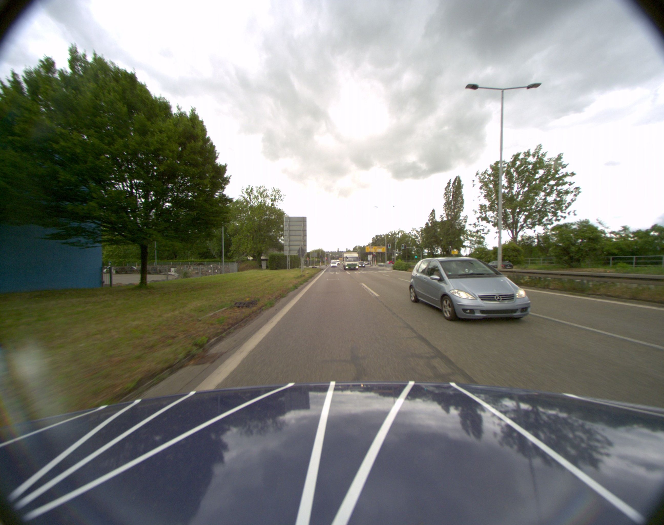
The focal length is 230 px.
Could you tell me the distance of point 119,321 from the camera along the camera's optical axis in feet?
20.0

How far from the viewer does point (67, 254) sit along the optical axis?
1319cm

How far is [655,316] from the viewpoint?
5.78 meters

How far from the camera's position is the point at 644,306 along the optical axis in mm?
6703

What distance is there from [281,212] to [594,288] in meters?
37.0

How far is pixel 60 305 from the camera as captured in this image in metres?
8.17

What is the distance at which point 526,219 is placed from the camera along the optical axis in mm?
39258

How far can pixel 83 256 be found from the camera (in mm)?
14054

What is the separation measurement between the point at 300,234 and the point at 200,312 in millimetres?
27351

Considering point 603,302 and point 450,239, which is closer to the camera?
point 603,302

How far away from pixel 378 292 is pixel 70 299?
42.8 ft

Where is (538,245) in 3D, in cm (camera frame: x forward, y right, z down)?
(4113, 3625, -343)

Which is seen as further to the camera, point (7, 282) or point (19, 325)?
point (7, 282)

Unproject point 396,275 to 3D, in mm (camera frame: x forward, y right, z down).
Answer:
(22249, 6069, 981)

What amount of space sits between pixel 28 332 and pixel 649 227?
1855 inches

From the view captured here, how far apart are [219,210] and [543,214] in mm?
46082

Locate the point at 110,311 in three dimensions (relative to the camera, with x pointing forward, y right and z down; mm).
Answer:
(7333, -7004, 1448)

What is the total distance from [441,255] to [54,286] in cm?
7958

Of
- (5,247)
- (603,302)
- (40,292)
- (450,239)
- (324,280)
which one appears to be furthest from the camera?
(450,239)

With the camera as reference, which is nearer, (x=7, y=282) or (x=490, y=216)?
(x=7, y=282)

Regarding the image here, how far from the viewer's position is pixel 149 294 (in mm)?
10871

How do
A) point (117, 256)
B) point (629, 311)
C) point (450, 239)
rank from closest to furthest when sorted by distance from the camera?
point (629, 311) < point (450, 239) < point (117, 256)

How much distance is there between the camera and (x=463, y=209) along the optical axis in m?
53.9
